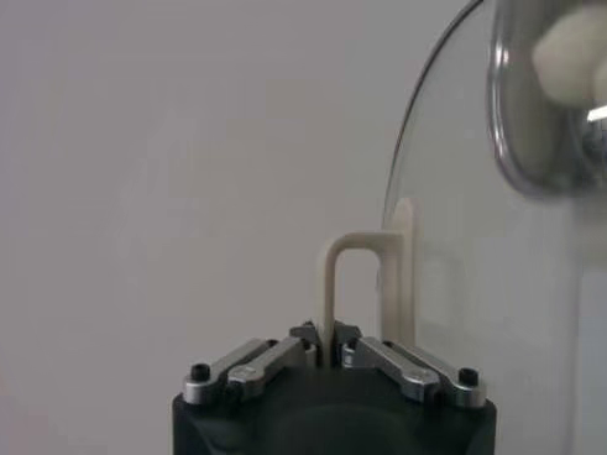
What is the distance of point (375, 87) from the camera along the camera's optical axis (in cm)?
59.5

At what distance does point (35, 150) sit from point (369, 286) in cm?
56.1

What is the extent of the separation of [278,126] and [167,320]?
0.33 meters

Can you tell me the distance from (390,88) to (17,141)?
585 millimetres

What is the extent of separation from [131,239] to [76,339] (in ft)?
0.57

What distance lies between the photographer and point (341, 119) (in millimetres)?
596

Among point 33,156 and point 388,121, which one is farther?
point 33,156

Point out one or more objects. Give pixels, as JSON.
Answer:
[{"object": "cover", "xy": [528, 284]}]

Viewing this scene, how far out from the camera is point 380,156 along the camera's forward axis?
58.6cm

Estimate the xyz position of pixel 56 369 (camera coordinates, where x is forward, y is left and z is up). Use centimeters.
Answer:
(62.0, 37.9, -21.7)

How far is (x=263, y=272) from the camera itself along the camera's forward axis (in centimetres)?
58.7

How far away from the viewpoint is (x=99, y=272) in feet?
2.04

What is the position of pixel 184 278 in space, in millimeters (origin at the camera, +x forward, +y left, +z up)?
(603, 176, -76)

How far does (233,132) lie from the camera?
2.019 feet

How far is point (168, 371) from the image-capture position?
58.9 cm

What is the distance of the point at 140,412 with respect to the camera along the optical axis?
1.933ft
